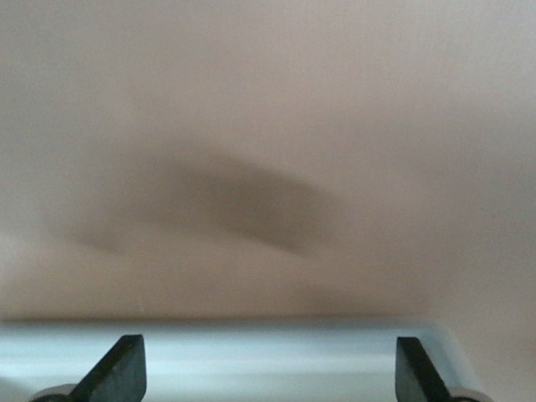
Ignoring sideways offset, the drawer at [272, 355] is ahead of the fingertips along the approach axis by 6.7 centimetres.
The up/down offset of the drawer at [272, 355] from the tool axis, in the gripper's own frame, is 2.9 centimetres down.
